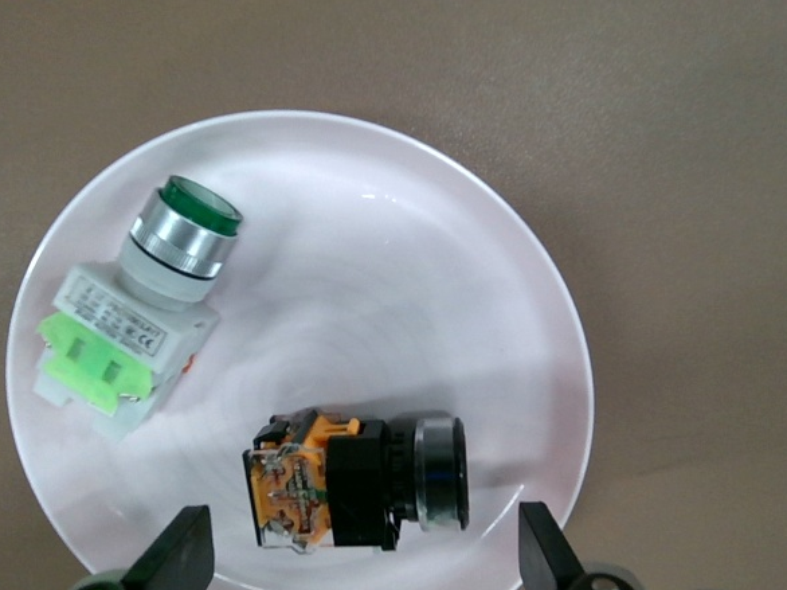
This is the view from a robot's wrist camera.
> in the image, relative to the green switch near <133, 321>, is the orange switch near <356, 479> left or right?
right
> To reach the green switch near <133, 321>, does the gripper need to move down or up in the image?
up
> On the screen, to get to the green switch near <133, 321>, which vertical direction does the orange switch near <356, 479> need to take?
up
